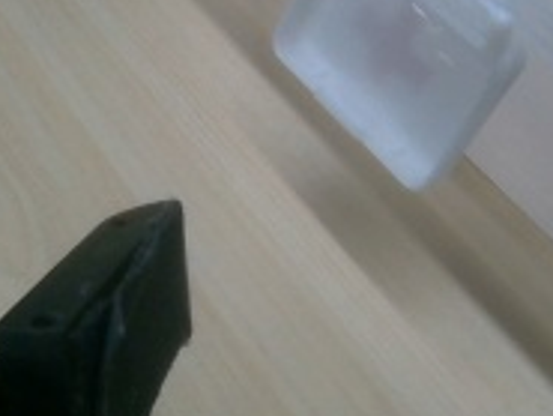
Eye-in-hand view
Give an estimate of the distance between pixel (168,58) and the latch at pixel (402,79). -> Around 12.6 cm
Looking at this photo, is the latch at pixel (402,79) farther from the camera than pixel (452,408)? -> No
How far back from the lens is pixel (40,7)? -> Around 29.2 cm
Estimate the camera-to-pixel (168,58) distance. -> Around 27.0 cm
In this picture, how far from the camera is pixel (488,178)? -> Around 22.8 cm
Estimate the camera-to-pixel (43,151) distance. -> Around 26.5 cm
